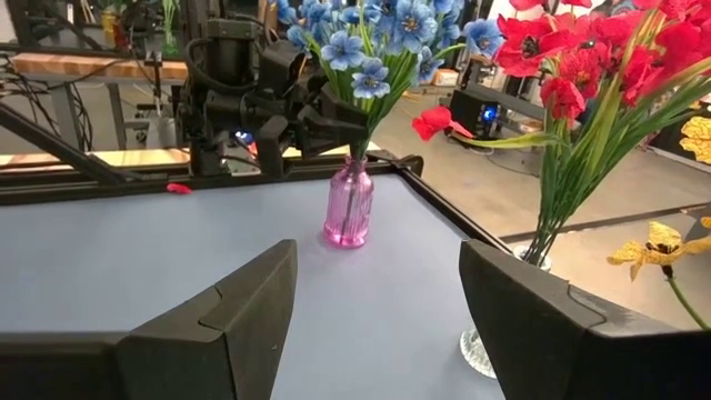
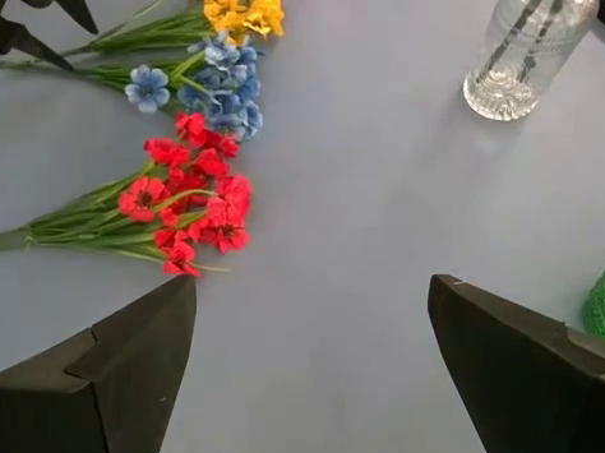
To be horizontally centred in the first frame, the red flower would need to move left.
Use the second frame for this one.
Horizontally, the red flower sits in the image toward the left.
